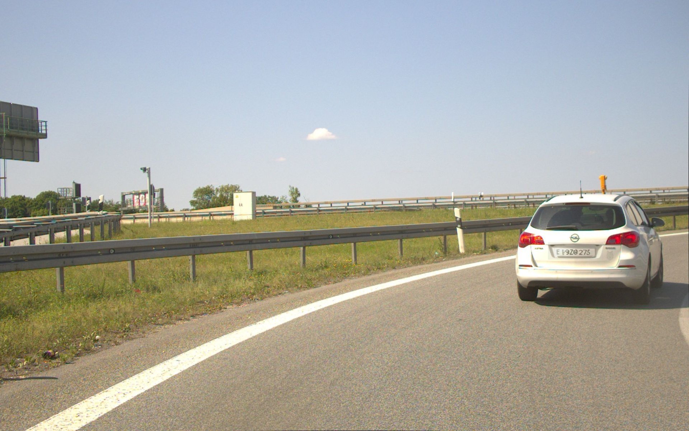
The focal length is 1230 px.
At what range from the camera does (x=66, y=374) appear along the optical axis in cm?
1022

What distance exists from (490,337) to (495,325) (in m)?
1.24

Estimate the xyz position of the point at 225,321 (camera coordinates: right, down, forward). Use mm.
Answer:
(-1379, 1293, 14494)

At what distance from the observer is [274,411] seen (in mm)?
8760

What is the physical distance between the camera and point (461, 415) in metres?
8.77

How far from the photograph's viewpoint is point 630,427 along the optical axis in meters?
8.43

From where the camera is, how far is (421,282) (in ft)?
67.7

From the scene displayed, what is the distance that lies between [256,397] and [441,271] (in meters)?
14.2

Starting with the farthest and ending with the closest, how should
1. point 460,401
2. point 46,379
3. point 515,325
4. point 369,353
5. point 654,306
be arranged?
1. point 654,306
2. point 515,325
3. point 369,353
4. point 46,379
5. point 460,401

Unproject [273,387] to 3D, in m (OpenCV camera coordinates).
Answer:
(-0.55, 1.40, 9.80)

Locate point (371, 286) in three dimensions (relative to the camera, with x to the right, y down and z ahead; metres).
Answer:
(0.47, 1.20, 19.59)

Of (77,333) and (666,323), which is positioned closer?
(77,333)

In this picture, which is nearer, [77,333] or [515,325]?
[77,333]

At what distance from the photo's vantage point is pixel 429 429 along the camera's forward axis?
8.16 meters

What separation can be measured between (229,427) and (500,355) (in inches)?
174

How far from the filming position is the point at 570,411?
893 cm

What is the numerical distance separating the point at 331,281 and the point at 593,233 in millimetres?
6135

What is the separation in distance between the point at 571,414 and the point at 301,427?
2027 millimetres

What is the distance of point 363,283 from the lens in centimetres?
2030

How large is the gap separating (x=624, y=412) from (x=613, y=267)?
262 inches

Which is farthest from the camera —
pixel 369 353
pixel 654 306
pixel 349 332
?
pixel 654 306

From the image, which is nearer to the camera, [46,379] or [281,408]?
[281,408]

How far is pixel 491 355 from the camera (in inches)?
469
